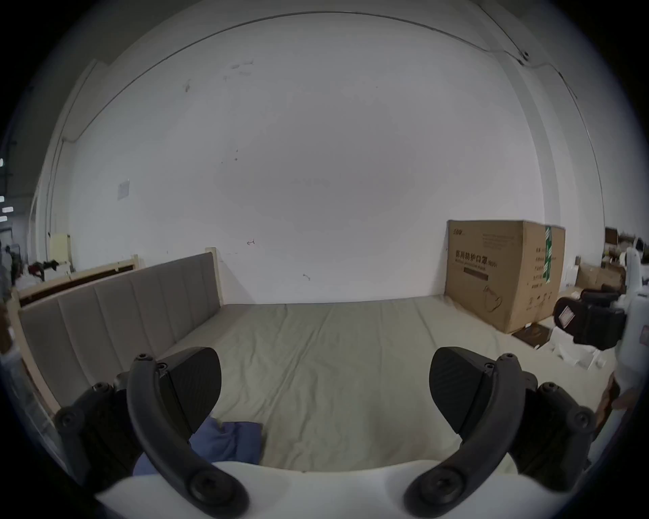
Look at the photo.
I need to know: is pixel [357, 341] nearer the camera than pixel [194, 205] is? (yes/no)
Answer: yes
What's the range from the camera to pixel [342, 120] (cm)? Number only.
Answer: 98.2
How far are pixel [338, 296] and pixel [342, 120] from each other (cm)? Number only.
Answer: 109.6
